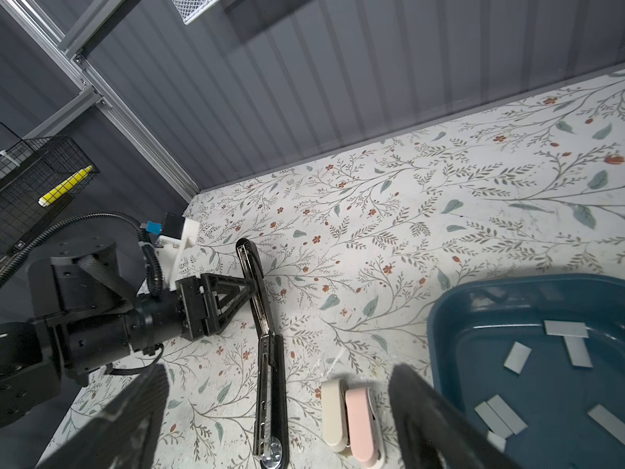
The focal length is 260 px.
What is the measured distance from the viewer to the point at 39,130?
505 millimetres

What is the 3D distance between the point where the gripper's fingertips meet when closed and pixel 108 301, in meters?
0.235

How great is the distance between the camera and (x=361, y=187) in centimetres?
53.0

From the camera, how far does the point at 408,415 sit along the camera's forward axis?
0.298ft

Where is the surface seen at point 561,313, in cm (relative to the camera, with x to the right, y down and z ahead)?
(22.9, 6.9, 28.1)

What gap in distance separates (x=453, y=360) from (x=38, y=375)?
39.2cm

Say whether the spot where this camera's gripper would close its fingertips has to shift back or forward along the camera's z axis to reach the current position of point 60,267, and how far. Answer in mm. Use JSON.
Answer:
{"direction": "forward", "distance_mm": 112}

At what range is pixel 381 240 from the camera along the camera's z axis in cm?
43.7

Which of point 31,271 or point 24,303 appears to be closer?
point 31,271

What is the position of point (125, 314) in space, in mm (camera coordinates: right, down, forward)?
(-200, 80, 259)

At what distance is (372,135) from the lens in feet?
2.085

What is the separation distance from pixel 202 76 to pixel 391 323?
0.626 meters

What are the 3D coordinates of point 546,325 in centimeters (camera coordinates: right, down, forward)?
(22.3, 8.2, 28.9)

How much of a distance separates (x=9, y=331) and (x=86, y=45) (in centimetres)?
68.3

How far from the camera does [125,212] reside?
684mm

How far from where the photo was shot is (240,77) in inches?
22.64

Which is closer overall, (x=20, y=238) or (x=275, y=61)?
(x=20, y=238)

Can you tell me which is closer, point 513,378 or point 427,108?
point 513,378

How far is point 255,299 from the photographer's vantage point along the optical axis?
39.6 cm

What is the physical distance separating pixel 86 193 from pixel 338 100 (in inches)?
25.83

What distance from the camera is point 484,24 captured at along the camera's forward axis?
1.497 feet

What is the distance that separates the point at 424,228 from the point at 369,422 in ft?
0.847

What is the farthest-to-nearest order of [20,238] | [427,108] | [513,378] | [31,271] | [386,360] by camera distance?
1. [427,108]
2. [20,238]
3. [386,360]
4. [513,378]
5. [31,271]

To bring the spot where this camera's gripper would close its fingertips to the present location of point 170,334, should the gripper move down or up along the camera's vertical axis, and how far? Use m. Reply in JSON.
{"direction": "down", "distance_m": 0.060}

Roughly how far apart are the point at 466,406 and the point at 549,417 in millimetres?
58

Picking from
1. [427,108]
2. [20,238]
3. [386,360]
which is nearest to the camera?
[386,360]

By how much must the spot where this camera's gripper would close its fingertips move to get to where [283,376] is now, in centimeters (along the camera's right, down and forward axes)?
(-2.9, 13.4, 26.8)
